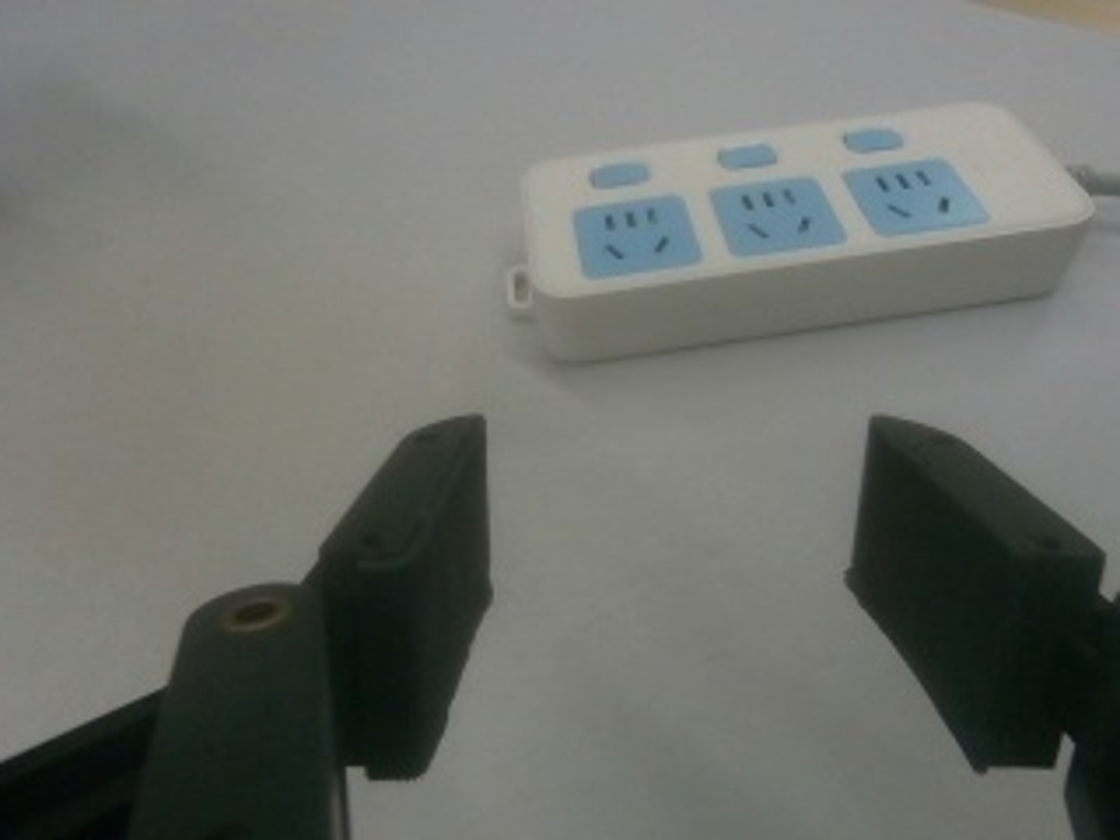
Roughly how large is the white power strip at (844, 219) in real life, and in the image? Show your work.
True size ≈ 16.8 cm
Opposite edges: (518, 268), (1079, 185)
Size in pixels = √((1079 - 518)² + (268 - 185)²) = 567 px
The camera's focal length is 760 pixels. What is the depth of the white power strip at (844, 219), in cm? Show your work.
Depth = focal length × true size / size in pixels = 760 × 16.8 / 567 = 22.5 cm
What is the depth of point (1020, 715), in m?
0.072
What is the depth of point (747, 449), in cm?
20.9
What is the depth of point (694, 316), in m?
0.221
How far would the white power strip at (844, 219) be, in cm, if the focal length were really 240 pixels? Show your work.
Depth = focal length × true size / size in pixels = 240 × 16.8 / 567 = 7.1 cm
